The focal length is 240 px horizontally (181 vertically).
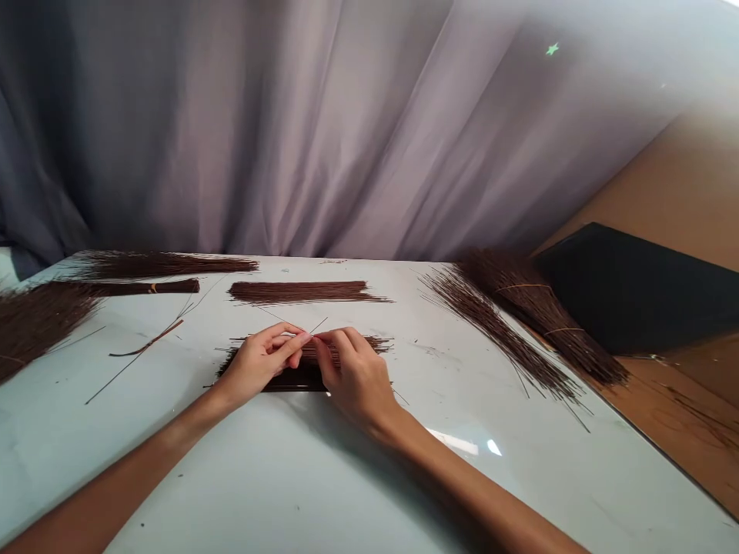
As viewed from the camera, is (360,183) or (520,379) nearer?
(520,379)

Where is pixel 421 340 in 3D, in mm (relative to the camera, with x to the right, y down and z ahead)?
(84, 147, 461)

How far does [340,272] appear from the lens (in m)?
0.607

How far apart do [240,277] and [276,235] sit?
0.165m

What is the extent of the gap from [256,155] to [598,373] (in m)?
0.725

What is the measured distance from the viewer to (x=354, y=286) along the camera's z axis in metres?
0.550

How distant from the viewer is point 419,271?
0.672m

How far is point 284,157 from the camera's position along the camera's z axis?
1.358 ft

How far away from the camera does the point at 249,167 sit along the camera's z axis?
1.340 ft

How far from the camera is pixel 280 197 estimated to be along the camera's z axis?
18.74 inches

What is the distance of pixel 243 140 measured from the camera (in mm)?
380

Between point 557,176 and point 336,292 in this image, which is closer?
point 336,292

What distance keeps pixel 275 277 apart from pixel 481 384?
437 millimetres

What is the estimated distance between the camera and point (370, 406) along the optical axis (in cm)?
26.4

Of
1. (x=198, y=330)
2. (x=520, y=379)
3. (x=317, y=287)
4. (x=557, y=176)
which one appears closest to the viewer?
(x=198, y=330)

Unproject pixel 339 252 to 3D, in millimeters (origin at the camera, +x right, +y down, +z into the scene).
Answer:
(-81, -86, 641)

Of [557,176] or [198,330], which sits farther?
[557,176]

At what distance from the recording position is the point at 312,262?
2.048 feet

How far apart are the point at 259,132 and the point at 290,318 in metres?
0.432

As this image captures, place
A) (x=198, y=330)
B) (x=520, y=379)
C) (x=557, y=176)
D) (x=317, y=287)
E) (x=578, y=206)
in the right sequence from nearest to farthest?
(x=198, y=330)
(x=520, y=379)
(x=317, y=287)
(x=557, y=176)
(x=578, y=206)

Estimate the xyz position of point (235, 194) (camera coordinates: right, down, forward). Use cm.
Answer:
(-28.5, -23.8, 45.7)

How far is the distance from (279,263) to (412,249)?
0.381m

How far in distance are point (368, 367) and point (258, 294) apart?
0.985ft
